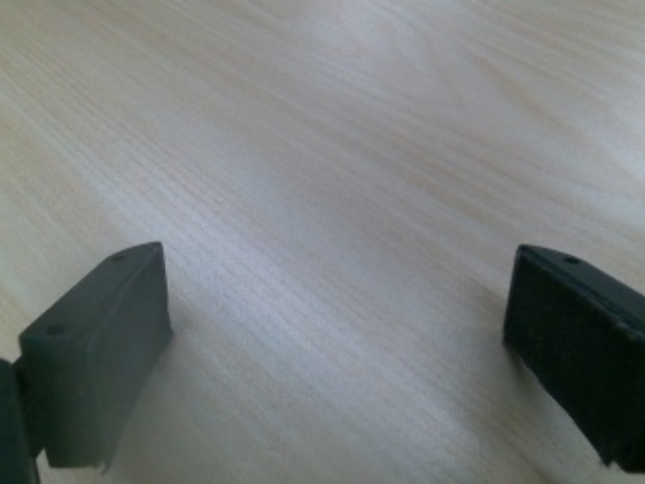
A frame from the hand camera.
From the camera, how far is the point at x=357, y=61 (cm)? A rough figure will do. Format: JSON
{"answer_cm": 15}

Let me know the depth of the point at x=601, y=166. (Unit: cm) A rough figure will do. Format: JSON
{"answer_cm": 13}

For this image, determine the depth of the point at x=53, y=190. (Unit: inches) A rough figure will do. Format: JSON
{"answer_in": 5}

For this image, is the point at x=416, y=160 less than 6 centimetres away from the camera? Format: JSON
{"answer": false}

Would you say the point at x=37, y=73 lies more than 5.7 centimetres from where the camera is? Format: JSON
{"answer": true}

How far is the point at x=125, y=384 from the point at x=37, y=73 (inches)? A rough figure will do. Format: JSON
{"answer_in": 5}

